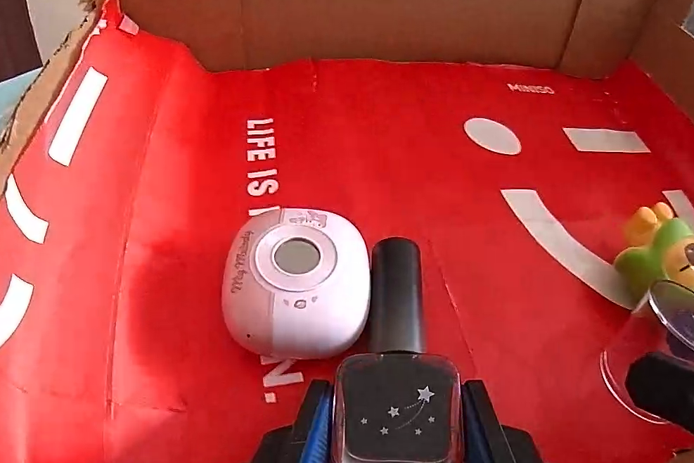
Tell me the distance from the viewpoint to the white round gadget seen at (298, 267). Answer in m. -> 0.124 metres
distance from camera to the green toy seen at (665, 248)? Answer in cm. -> 14.6 centimetres
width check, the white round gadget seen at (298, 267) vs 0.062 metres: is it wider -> no
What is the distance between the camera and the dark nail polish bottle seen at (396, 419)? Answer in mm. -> 107 millimetres
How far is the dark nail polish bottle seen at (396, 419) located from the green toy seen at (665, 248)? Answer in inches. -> 4.8 inches
